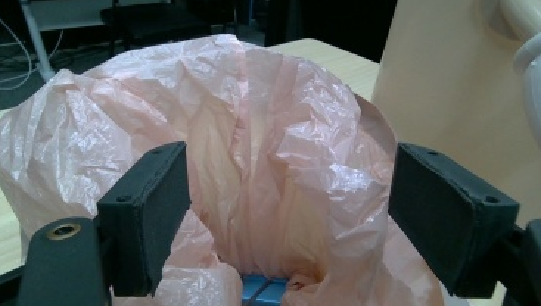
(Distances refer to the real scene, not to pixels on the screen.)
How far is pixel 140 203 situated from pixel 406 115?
0.191 meters

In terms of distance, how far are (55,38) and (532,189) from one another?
2.277 metres

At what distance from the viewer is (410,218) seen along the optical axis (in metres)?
0.093

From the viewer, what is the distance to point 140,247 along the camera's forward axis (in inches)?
2.70

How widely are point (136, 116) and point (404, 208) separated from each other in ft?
0.444

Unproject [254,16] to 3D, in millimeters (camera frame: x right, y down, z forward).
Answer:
(-135, -1116, 2595)

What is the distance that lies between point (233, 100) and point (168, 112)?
44 millimetres

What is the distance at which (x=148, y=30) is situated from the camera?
4.349ft

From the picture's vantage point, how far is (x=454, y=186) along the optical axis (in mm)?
75

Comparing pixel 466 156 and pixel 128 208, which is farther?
pixel 466 156

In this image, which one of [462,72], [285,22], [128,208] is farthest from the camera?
[285,22]

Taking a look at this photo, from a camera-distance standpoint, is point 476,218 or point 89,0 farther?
point 89,0

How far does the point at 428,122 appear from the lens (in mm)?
205

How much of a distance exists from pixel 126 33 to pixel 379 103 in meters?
1.385

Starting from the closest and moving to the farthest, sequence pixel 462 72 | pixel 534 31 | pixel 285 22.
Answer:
pixel 534 31
pixel 462 72
pixel 285 22

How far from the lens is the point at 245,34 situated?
8.419ft

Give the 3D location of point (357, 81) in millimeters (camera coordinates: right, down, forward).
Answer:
(168, -139, 621)

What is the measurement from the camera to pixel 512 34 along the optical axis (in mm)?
163

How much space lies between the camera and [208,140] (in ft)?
0.717

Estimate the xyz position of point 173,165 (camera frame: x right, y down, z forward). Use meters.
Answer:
(-0.027, 0.003, 0.088)

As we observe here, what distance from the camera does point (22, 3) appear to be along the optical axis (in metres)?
1.510

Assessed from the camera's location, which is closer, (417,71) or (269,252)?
(417,71)

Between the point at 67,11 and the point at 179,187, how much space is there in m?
2.072
